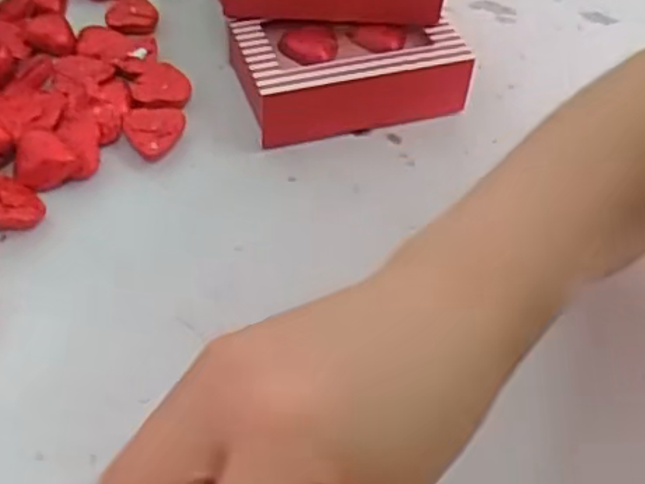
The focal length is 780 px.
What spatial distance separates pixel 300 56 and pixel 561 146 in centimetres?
16.6

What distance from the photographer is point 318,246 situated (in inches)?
14.22

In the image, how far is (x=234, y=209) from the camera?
374 millimetres

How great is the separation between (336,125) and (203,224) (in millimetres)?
92

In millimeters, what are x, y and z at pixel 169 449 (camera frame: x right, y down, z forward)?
(-39, 53, 202)

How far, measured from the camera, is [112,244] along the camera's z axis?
35.3 cm

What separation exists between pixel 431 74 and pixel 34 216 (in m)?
0.209

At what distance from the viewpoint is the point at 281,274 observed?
352 mm

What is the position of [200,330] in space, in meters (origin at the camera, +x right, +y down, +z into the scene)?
(-0.052, 0.037, 0.331)

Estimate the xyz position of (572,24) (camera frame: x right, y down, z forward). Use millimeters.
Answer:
(155, -136, 494)

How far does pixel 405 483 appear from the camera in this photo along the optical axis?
21.2cm

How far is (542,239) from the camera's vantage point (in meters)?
0.251

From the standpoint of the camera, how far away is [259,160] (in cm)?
40.1

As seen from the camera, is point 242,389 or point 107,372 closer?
point 242,389

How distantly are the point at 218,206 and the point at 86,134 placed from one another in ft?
0.254

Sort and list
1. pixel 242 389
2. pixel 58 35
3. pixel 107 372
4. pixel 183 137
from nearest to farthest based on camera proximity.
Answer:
pixel 242 389
pixel 107 372
pixel 183 137
pixel 58 35

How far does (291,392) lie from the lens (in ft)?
0.636

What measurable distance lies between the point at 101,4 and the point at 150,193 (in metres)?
0.176

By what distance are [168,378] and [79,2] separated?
285mm

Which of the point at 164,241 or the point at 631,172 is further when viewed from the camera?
the point at 164,241

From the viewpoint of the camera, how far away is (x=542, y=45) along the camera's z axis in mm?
486

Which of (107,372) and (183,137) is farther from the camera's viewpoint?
(183,137)

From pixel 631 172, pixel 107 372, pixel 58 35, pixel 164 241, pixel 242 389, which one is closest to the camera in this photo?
pixel 242 389
